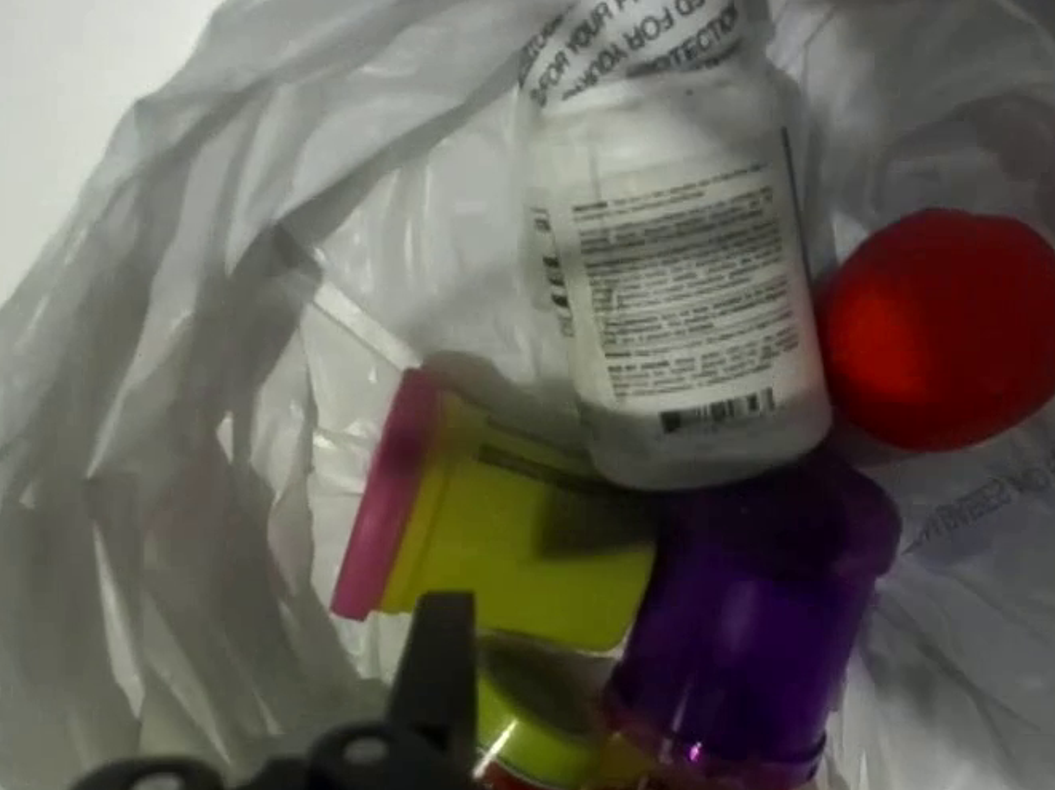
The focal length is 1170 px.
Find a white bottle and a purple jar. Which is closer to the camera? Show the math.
White bottle: at (664, 224), depth ≈ 17.8 cm
Purple jar: at (778, 543), depth ≈ 20.7 cm
Comparison: 17.8 < 20.7
Closer to the camera: white bottle
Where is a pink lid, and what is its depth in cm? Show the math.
Pixel: (415, 407)
Edges: (348, 618), (427, 377)
Size in the image = √((427 - 348)² + (618 - 377)²) = 254 px
Real size ≈ 4.6 cm
Depth = focal length · real size / size in the image = 1170 · 4.6 / 254 = 21.2 cm
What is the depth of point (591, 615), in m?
0.22
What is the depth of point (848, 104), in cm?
20.7
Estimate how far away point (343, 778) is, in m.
0.11
